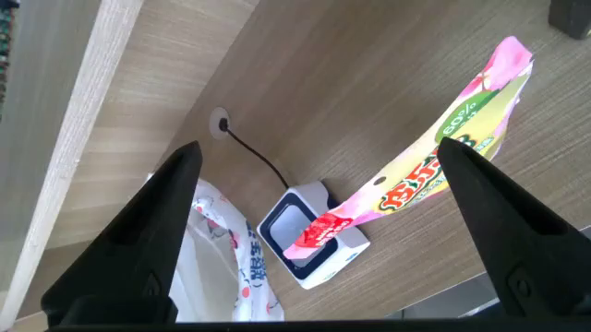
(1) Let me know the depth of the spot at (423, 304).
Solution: Around 13 in.
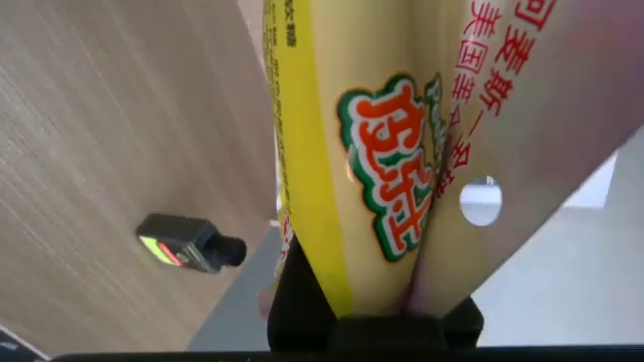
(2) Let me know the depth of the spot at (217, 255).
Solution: Around 15 in.
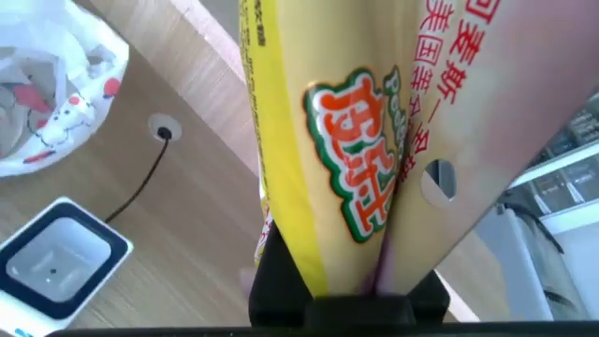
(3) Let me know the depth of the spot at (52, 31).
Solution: Around 14 in.
